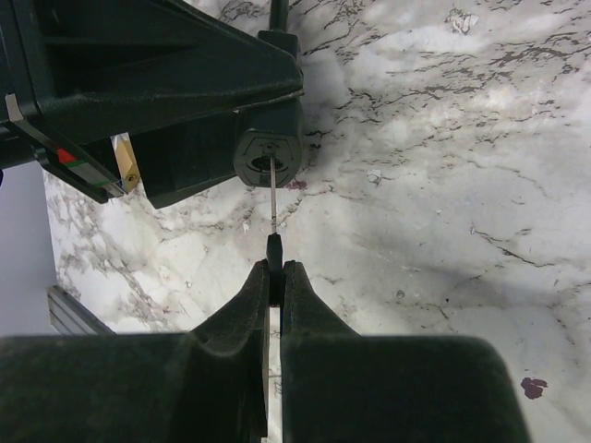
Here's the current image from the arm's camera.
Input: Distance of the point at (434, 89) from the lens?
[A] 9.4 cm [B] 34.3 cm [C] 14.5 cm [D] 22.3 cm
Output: C
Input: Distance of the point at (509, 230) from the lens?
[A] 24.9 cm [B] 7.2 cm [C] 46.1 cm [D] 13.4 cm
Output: D
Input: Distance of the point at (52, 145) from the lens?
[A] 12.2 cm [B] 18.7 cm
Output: A
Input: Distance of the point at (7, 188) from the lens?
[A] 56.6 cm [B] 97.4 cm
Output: A
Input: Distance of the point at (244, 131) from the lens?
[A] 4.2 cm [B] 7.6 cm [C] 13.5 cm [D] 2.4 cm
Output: C
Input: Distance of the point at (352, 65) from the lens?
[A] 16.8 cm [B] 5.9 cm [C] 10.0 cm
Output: A
